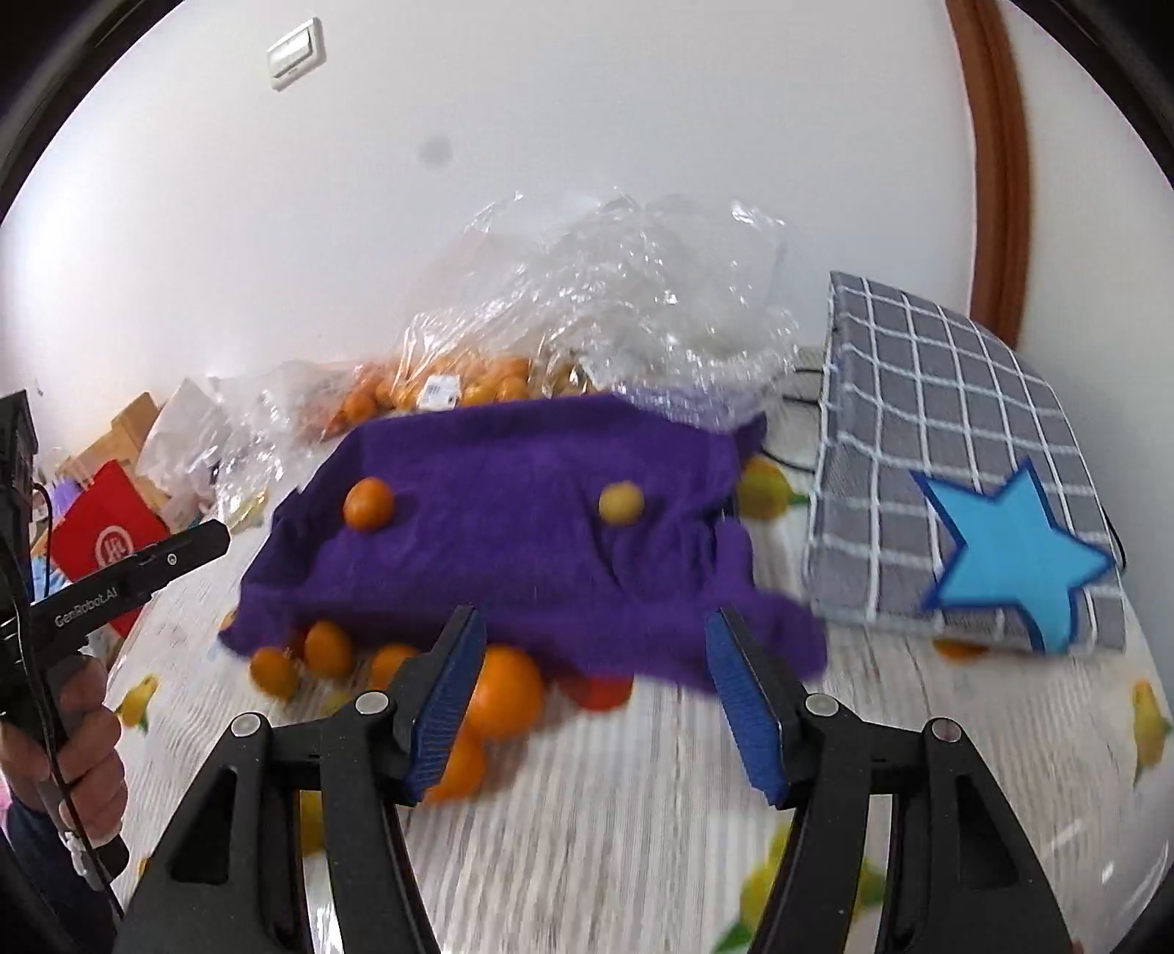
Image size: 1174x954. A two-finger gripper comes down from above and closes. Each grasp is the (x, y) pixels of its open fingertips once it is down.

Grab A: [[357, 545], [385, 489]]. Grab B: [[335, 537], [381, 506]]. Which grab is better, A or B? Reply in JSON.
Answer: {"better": "A", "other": "finger_hits_object"}

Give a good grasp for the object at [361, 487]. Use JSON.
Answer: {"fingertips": [[335, 528], [417, 508]]}

